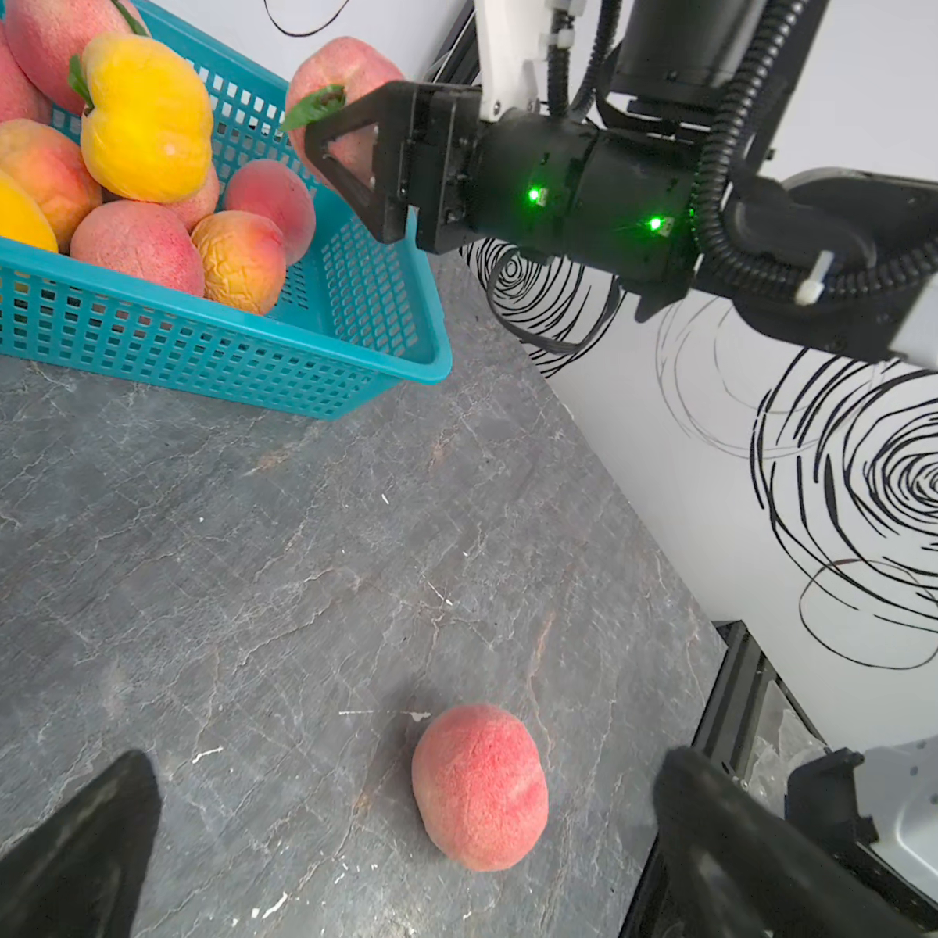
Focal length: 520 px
How far is the turquoise basket at pixel (x=147, y=357) from the end effector fingertips?
A. 28.7 cm
B. 42.8 cm
=> A. 28.7 cm
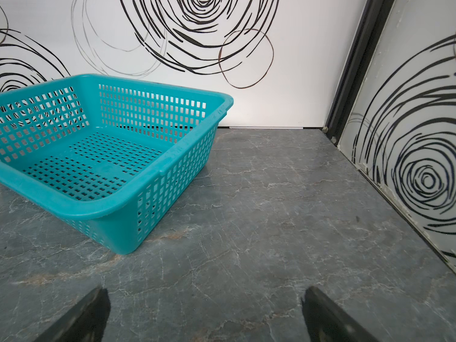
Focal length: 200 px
How far is the basket at pixel (x=85, y=154) from the end effector fingertips?
A. 73.4 cm
B. 36.2 cm
=> B. 36.2 cm
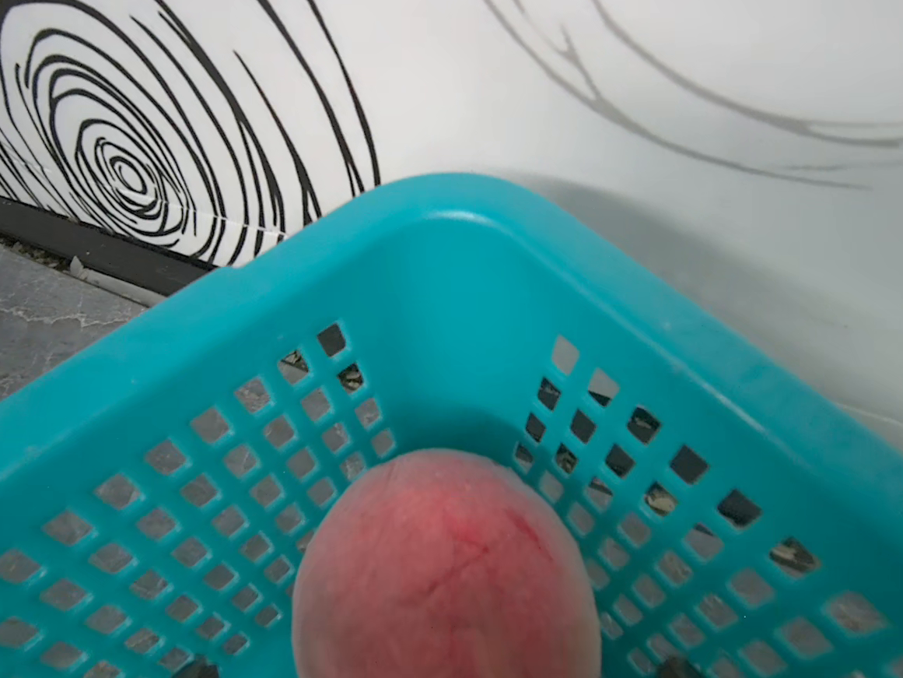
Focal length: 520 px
How far is the pink peach from the end effector fingertips?
=> 0.6 cm.
